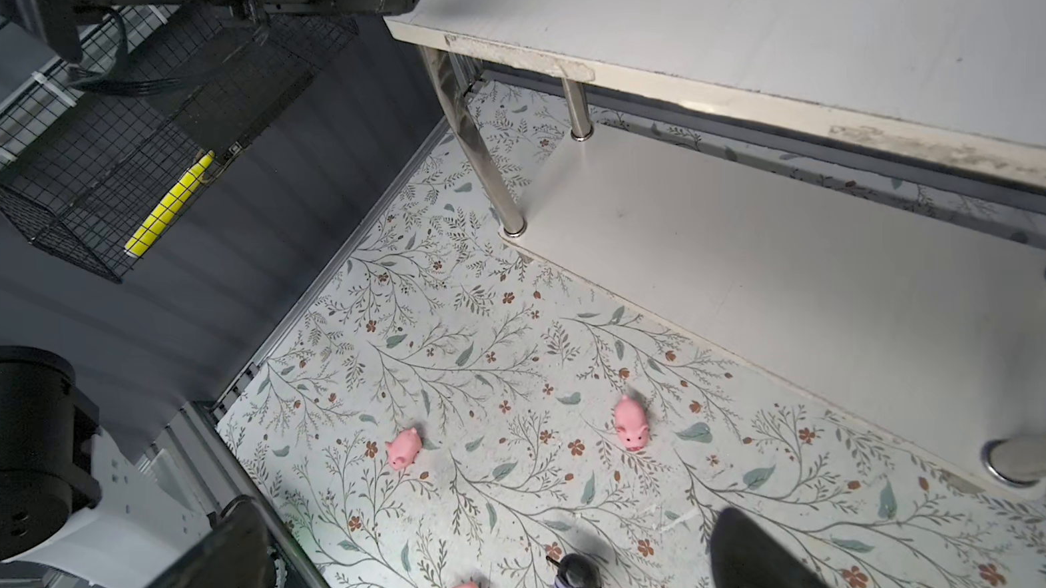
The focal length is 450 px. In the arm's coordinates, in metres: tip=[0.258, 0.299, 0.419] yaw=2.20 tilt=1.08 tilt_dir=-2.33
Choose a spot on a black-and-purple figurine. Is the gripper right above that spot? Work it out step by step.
Black-and-purple figurine: at (576, 583)
Going straight down, the gripper lands at: (624, 577)
Error right in the picture ~ -0.038 m
Error up in the picture ~ -0.005 m
Picture right, in the arm's axes = (cos(yaw), sin(yaw)) = (cos(2.20), sin(2.20)) = (-0.589, 0.808)
Picture up, in the arm's axes = (-sin(yaw), cos(yaw)) = (-0.808, -0.589)
Move = error right * picture right + error up * picture up = -0.038 * (-0.589, 0.808) + (-0.005) * (-0.808, -0.589) = (0.026, -0.028) m
New position = tip + move = (0.258, 0.299) + (0.026, -0.028) = (0.284, 0.271) m
Distance to move = sqrt(0.026**2 + (-0.028)**2) = 0.038 m
Lined up (within 0.02 m)? 0.038 >= 0.02, so no
